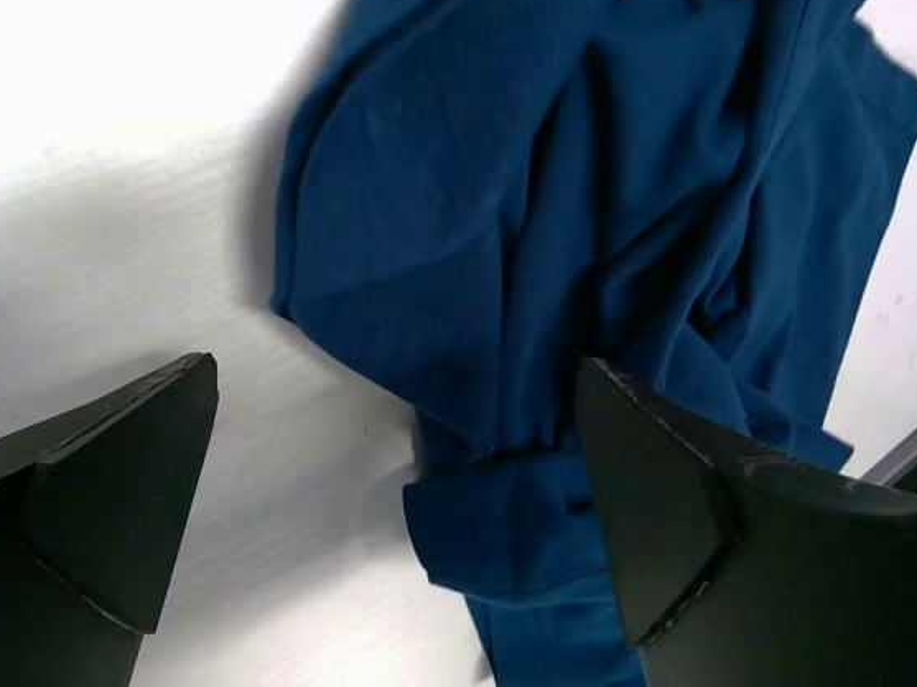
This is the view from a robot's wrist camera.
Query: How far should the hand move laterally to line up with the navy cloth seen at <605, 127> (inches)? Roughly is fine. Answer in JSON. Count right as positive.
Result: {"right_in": 2}
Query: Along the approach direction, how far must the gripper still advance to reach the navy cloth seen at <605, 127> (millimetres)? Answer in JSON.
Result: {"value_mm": 69}
